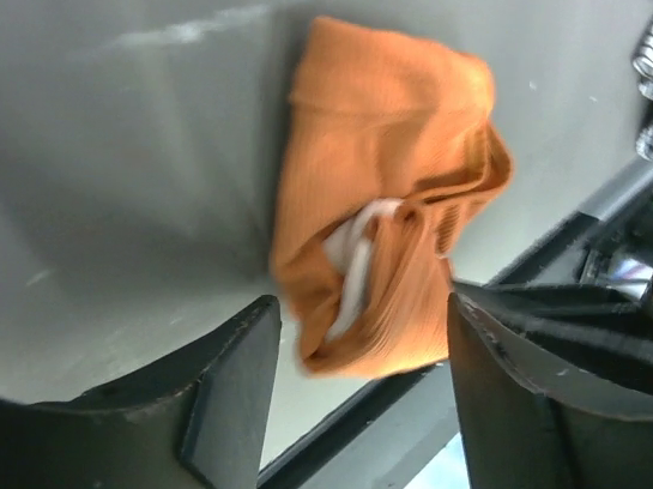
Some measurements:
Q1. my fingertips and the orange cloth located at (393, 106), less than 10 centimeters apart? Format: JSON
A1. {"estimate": true}

